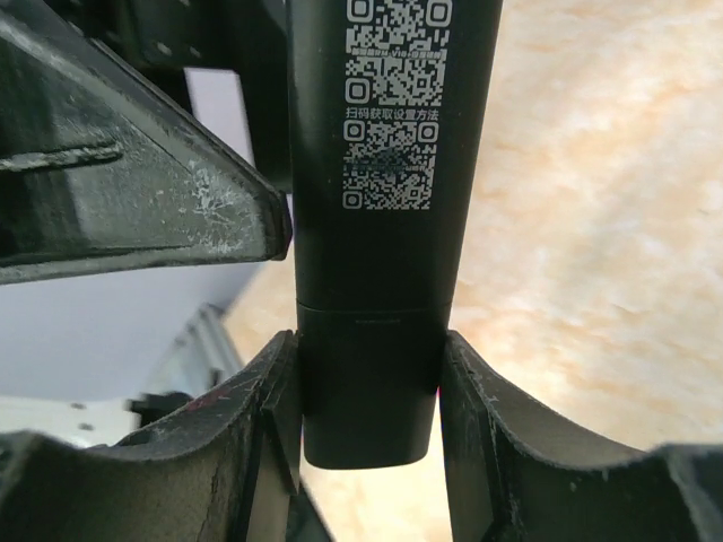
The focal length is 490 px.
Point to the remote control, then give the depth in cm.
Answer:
[392,169], 10.4 cm

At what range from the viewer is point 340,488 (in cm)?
45.1

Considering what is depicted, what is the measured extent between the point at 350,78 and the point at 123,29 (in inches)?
4.17

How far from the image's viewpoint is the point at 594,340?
14.03 inches

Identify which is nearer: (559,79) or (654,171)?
(654,171)

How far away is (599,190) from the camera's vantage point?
1.341 ft

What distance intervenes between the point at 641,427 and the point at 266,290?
0.490 metres

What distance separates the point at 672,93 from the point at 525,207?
15.4cm

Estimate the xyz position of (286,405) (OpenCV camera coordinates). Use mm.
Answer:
(-17, 31, 113)

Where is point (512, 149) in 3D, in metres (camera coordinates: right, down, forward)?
(0.156, -0.125, 0.496)

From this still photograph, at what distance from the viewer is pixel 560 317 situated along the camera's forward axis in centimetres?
38.2

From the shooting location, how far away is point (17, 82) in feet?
0.325

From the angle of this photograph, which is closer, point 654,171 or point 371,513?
point 654,171

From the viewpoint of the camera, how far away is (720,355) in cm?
29.9

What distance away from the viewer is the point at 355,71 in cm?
9.3

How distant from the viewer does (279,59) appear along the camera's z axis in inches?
7.11

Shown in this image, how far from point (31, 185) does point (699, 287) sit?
376mm

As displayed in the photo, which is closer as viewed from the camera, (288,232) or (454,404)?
(288,232)
